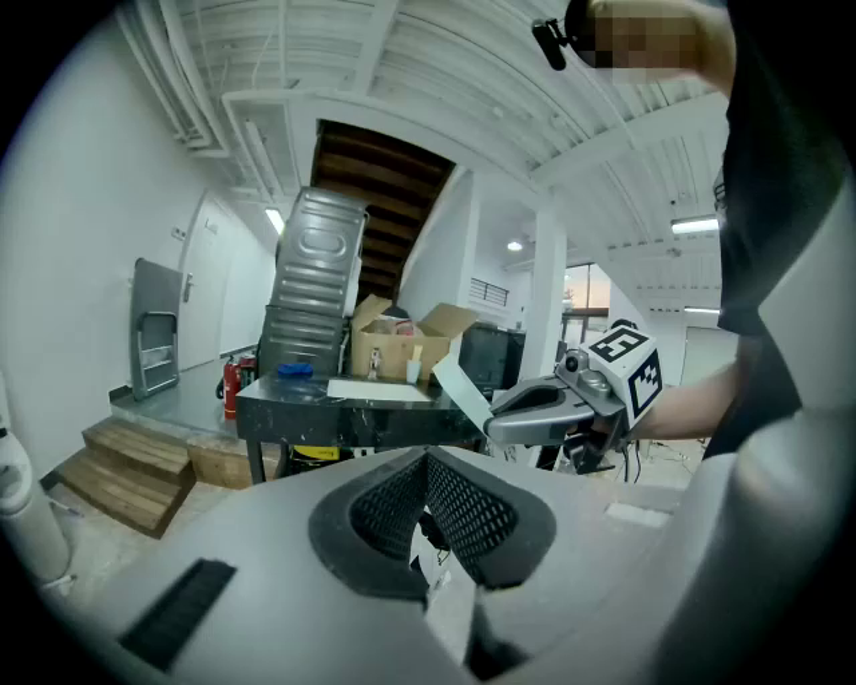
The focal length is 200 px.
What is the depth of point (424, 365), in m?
1.197
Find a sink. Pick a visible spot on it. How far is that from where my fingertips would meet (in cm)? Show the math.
Where the fingertips would meet: at (441, 435), depth ≈ 11.0 cm
Sink: at (377, 389), depth ≈ 87.5 cm
Forward = object depth − fingertip depth = 87.5 − 11.0 = 76.5 cm
Right of the fingertips ≈ -22.9 cm
Down from the fingertips ≈ 15.7 cm
Straight-line distance = √(forward² + right² + down²) = √(76.5² + (-22.9)² + 15.7²) = 81.4 cm
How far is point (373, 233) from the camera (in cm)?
218.1
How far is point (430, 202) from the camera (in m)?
1.880
